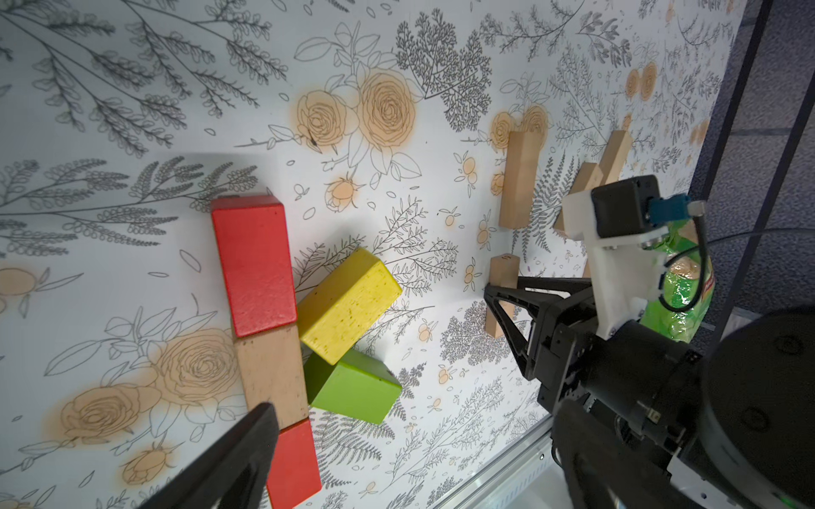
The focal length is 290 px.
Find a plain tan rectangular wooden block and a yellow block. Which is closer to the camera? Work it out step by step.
Plain tan rectangular wooden block: at (524, 147), depth ≈ 23.1 cm
Yellow block: at (338, 311), depth ≈ 15.9 cm
Compare the depths: 15.9 < 23.1
Closer: yellow block
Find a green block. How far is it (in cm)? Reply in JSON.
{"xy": [355, 387], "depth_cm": 18.1}
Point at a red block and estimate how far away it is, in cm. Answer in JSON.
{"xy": [247, 218], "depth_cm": 12.4}
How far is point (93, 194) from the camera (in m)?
0.117
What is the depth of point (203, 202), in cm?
13.7
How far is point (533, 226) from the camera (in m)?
0.290
